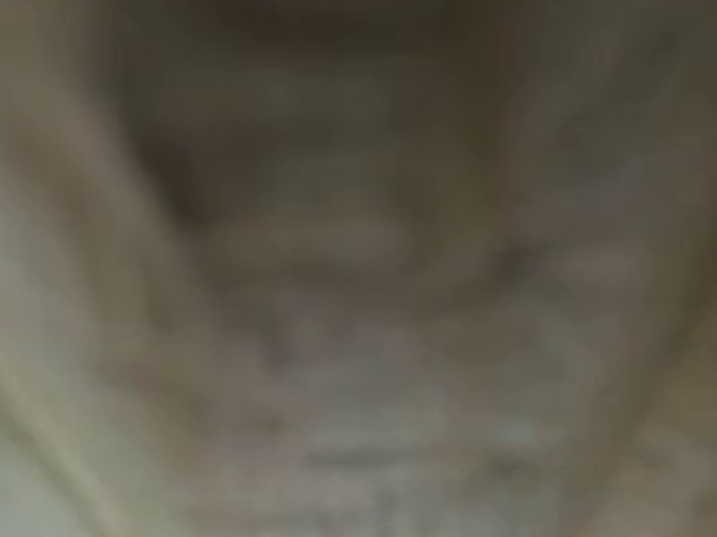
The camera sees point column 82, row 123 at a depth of 0.035 meters.
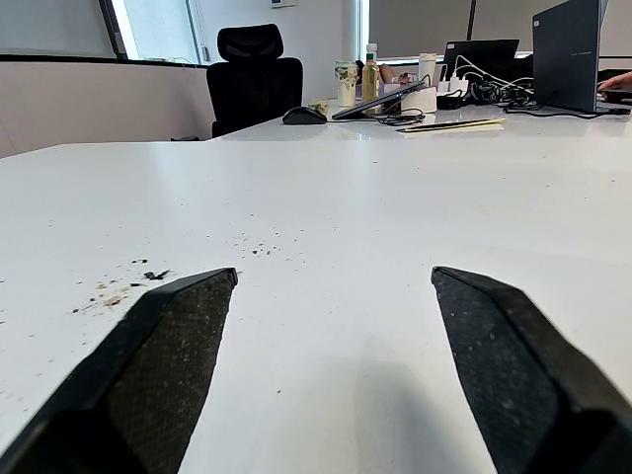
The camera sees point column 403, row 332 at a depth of 0.137 meters.
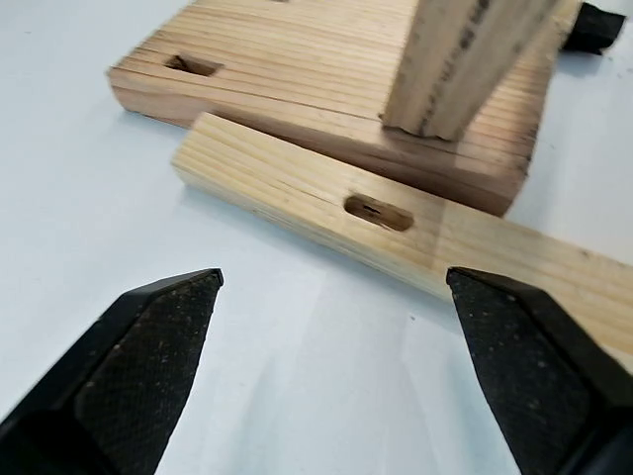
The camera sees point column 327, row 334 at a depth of 0.126 meters.
